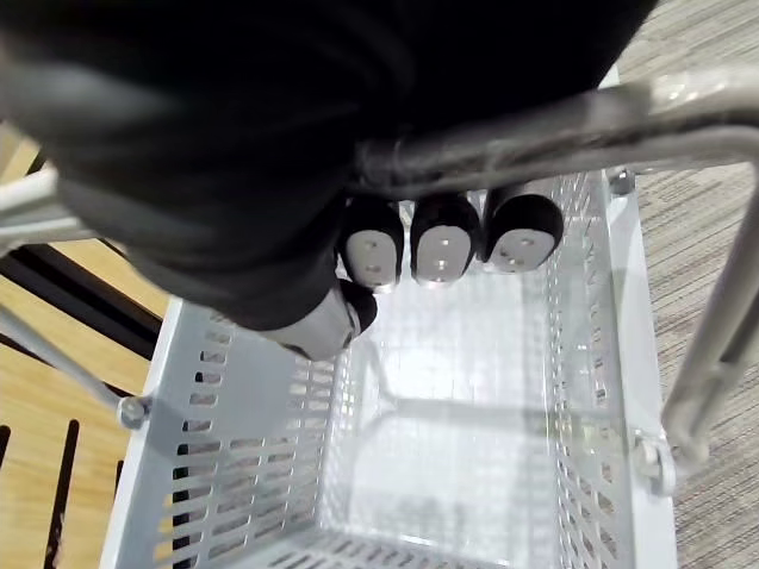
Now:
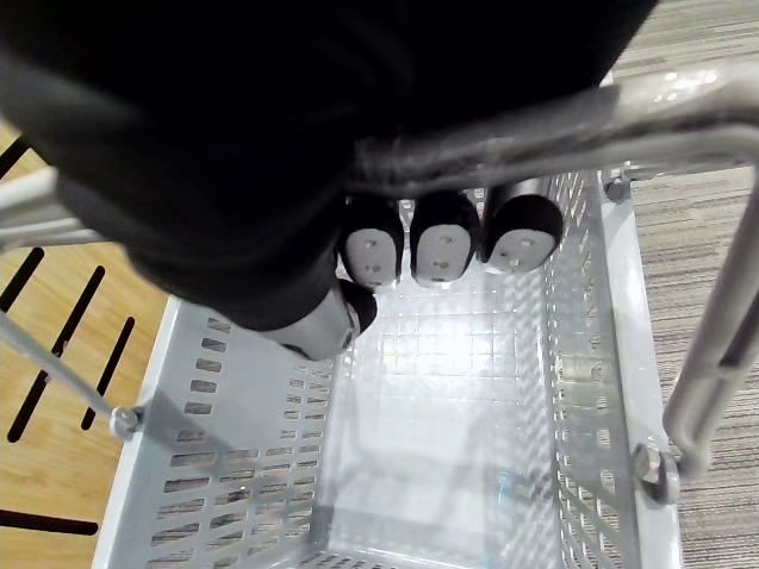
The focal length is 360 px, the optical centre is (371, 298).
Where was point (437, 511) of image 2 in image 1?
[544, 531]
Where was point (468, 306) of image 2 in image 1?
[489, 310]
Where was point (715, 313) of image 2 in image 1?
on the gripper
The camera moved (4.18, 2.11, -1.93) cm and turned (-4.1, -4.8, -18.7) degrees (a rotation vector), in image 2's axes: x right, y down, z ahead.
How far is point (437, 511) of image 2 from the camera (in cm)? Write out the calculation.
Match in image 1: (544, 531)
Lens distortion: small
With the camera's turn undone = (544, 531) rotated by (4.1, 4.8, 18.7) degrees = (492, 550)
Shift in x = 492 − 437 = 55 px
Pixels from centre = 492 − 371 = 121 px
Depth = (focal length × move right − pixels from centre × move ahead) ÷ shift = (360 × 4.18 − 121 × (-1.93)) ÷ 55 = (1504.8 − (-233.53)) ÷ 55 = 1738.33 ÷ 55 = 31.6 cm
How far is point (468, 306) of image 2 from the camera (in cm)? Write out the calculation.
Match in image 1: (489, 310)
Lens distortion: small
With the camera's turn undone = (489, 310) rotated by (4.1, 4.8, 18.7) degrees = (516, 328)
Shift in x = 516 − 468 = 48 px
Pixels from centre = 516 − 371 = 145 px
Depth = (focal length × move right − pixels from centre × move ahead) ÷ shift = (360 × 4.18 − 145 × (-1.93)) ÷ 48 = (1504.8 − (-279.85)) ÷ 48 = 1784.65 ÷ 48 = 37.2 cm
